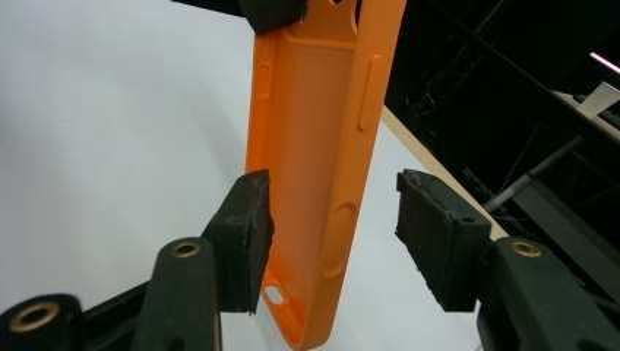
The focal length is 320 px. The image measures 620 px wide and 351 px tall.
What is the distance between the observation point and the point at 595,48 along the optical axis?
3.948ft

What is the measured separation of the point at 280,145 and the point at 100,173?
16.0 cm

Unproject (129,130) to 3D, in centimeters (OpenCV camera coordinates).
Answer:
(-15.3, -3.7, 26.9)

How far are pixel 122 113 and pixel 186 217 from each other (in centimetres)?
12.1

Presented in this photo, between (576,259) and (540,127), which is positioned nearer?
(576,259)

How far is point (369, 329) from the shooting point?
238 millimetres

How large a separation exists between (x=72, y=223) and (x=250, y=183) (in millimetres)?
175

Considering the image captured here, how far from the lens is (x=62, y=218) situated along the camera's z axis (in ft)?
0.65

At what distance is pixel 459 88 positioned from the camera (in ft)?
6.14

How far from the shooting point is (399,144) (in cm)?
47.8

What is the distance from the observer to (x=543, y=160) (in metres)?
1.50

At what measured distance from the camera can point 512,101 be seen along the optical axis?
154.2 cm

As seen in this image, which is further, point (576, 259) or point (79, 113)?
point (576, 259)

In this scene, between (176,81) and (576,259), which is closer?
(176,81)

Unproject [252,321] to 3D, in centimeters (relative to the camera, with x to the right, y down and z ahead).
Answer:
(-3.7, 9.5, 20.5)

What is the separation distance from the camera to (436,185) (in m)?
0.09

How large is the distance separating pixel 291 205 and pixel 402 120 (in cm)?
189.6

